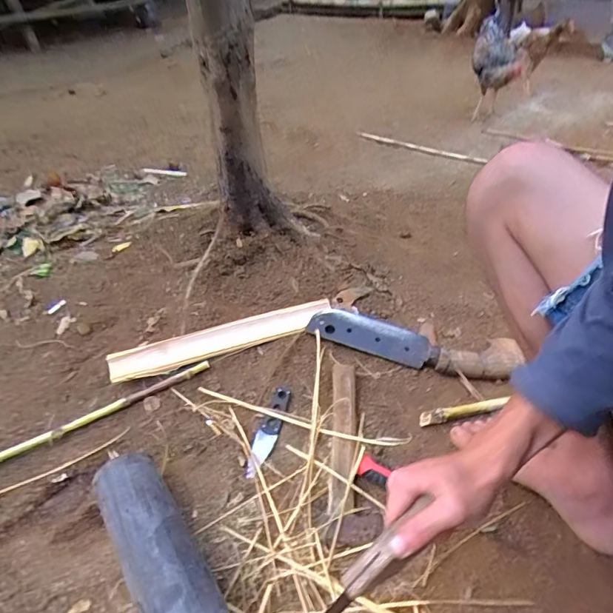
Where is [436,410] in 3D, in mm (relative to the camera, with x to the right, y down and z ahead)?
(203, 162, 697)

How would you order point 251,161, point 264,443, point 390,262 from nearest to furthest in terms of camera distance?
point 264,443 < point 251,161 < point 390,262

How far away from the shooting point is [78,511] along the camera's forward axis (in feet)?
2.029

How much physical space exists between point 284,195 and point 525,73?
1.843 metres

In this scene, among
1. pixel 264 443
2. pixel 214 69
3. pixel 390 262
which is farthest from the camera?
pixel 390 262

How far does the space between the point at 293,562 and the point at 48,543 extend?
32.5 centimetres

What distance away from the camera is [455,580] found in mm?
535

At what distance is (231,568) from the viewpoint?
55.4 centimetres

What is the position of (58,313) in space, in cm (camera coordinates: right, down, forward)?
(-49.4, 1.4, 89.1)

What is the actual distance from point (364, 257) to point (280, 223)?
0.657ft

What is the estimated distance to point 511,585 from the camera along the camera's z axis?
1.756 ft

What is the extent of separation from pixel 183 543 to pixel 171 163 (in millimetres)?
1553

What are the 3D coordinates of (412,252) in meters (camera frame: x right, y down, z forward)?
(0.255, -0.131, 1.075)

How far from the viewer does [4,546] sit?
1.890 ft

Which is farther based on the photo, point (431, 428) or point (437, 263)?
point (437, 263)

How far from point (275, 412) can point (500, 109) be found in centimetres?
204.0

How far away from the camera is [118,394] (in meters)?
0.740

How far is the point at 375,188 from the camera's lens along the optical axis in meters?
1.422

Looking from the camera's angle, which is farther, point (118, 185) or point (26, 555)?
point (118, 185)

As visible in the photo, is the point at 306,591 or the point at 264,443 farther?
the point at 264,443

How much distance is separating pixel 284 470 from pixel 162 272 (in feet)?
1.669

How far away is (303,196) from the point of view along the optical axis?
53.10 inches

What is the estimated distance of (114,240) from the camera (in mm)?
1124
